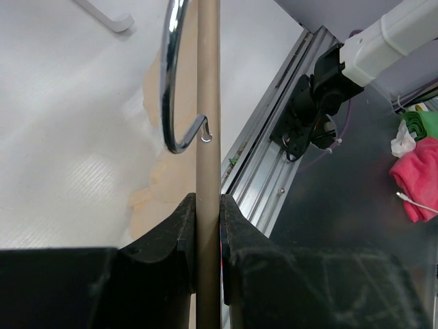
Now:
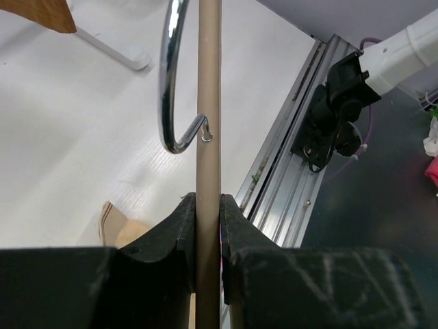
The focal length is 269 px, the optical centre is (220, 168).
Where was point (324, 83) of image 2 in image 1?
[308, 74]
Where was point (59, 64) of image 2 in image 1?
[25, 11]
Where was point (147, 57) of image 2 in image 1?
[129, 19]
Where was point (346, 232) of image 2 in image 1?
[314, 221]
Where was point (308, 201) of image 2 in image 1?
[282, 190]
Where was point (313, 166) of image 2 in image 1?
[290, 155]
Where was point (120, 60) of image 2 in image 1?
[99, 19]
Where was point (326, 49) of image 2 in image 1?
[312, 39]
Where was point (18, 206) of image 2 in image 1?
out of view
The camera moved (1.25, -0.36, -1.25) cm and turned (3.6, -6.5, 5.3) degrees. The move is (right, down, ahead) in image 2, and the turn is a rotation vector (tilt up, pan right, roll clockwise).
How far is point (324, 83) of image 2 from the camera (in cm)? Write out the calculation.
Match in image 1: (308, 74)
Lens distortion: small
Corrected for the turn = (308, 74) rotated by (-3.6, 6.5, -5.3) degrees = (332, 80)
Disparity in x = 332 − 324 = 8 px, too small to triangulate
Depth ≈ 59.8 cm
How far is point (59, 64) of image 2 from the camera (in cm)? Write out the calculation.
Match in image 1: (25, 11)
Lens distortion: small
Corrected for the turn = (25, 11) rotated by (-3.6, 6.5, -5.3) degrees = (62, 58)
Disparity in y = 58 − 64 = -6 px, too small to triangulate
Depth ≈ 42.8 cm
